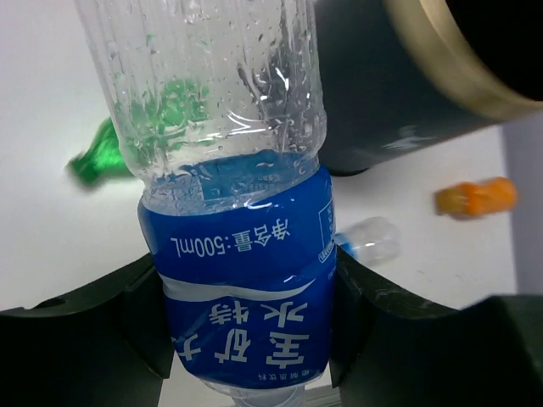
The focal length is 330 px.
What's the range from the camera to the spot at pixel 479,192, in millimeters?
about 522 millimeters

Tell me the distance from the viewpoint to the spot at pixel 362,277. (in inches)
about 3.7 inches

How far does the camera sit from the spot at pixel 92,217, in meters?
about 0.368 meters

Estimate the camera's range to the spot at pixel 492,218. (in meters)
about 0.602 meters

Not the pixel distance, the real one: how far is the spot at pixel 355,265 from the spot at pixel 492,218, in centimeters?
about 63.0 centimeters

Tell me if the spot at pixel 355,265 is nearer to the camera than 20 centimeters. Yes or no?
yes

